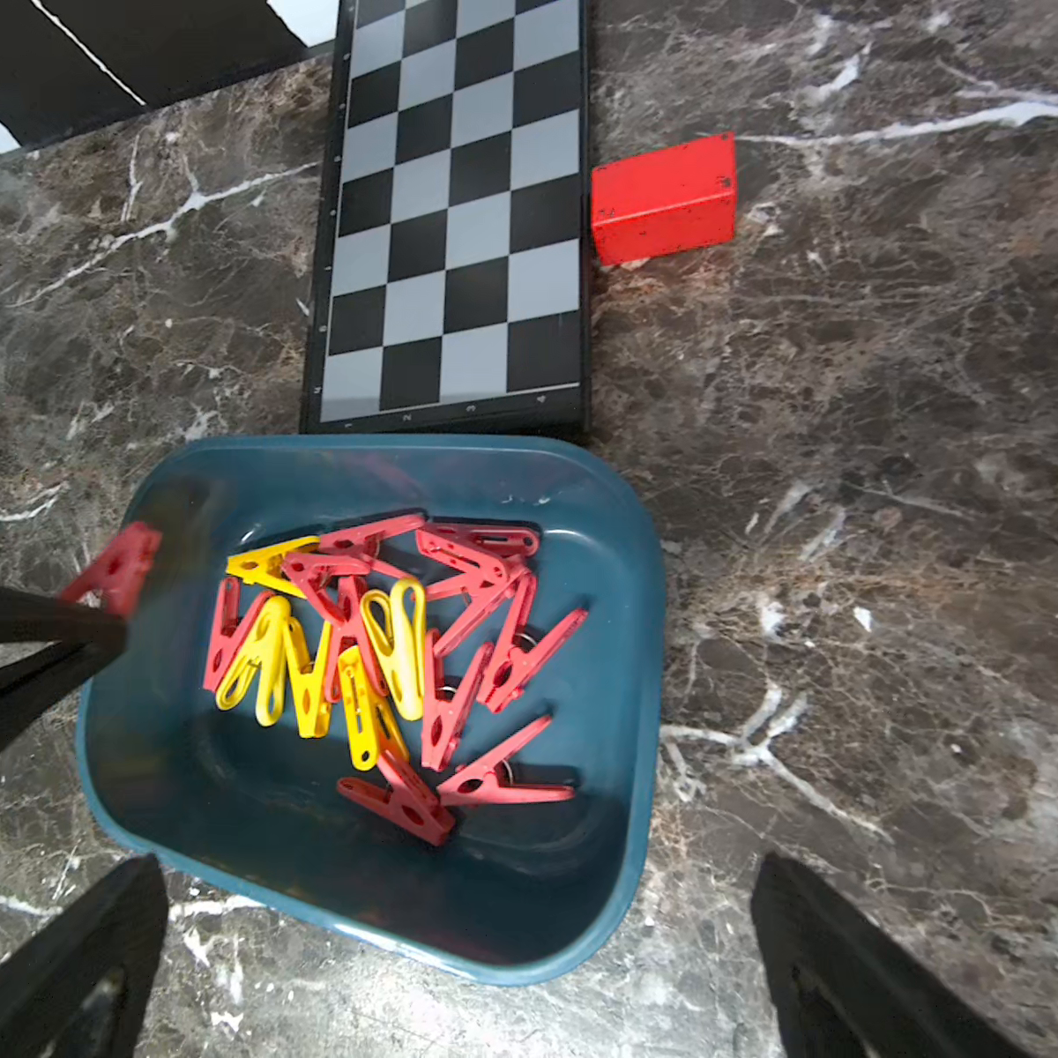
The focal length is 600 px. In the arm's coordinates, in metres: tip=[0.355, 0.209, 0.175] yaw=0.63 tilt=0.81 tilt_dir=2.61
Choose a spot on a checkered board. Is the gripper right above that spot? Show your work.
Checkered board: at (451, 210)
Spot straight below the gripper: (611, 785)
Gap right in the picture ≈ -0.055 m
Gap up in the picture ≈ 0.247 m
Picture right, in the arm's axes = (cos(yaw), sin(yaw)) = (cos(0.63), sin(0.63)) = (0.808, 0.589)
Picture up, in the arm's axes = (-sin(yaw), cos(yaw)) = (-0.589, 0.808)
Move = gap right × picture right + gap up × picture up = -0.055 × (0.808, 0.589) + 0.247 × (-0.589, 0.808) = (-0.190, 0.167) m
New position = tip + move = (0.355, 0.209) + (-0.190, 0.167) = (0.165, 0.376) m
Distance to move = √((-0.190)² + 0.167²) = 0.253 m
Lined up (within 0.02 m)? 0.253 ≥ 0.02, so no
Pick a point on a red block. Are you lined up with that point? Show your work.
Red block: at (660, 197)
Spot straight below the gripper: (611, 785)
Gap right in the picture ≈ 0.040 m
Gap up in the picture ≈ 0.222 m
Picture right, in the arm's axes = (cos(yaw), sin(yaw)) = (cos(0.63), sin(0.63)) = (0.808, 0.589)
Picture up, in the arm's axes = (-sin(yaw), cos(yaw)) = (-0.589, 0.808)
Move = gap right × picture right + gap up × picture up = 0.040 × (0.808, 0.589) + 0.222 × (-0.589, 0.808) = (-0.098, 0.203) m
New position = tip + move = (0.355, 0.209) + (-0.098, 0.203) = (0.257, 0.412) m
Distance to move = √((-0.098)² + 0.203²) = 0.225 m
Lined up (within 0.02 m)? 0.225 ≥ 0.02, so no
